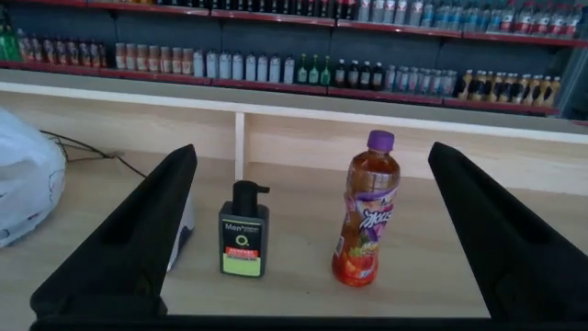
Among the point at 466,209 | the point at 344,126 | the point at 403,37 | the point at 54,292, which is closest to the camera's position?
the point at 54,292

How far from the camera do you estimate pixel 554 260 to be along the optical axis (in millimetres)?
71

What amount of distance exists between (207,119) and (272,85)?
1.357 metres

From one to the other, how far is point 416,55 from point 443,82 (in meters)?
0.254

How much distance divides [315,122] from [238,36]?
64.33 inches

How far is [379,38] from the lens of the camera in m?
1.944

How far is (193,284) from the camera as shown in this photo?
0.384 meters

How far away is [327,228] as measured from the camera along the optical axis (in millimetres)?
511

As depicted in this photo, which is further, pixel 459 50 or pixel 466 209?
pixel 459 50

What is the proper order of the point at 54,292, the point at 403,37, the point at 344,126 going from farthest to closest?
the point at 403,37
the point at 344,126
the point at 54,292

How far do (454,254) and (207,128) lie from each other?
0.555 m

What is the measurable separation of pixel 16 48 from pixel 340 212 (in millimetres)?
2338

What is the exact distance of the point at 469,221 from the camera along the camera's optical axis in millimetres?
96

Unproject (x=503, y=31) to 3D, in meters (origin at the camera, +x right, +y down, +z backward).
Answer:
(1.232, -0.789, -1.750)

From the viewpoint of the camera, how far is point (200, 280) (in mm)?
390

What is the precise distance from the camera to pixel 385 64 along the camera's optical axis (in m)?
2.013

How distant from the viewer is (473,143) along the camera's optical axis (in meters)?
0.642

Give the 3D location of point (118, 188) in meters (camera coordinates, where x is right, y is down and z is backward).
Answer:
(-0.343, 0.043, -0.587)

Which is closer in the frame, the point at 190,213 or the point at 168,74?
the point at 190,213

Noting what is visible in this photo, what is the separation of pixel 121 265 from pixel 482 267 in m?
0.098

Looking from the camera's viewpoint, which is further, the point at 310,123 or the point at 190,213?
the point at 310,123

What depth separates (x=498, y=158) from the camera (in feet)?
2.140

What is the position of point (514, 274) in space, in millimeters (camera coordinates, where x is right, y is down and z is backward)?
(56, 27, -76)
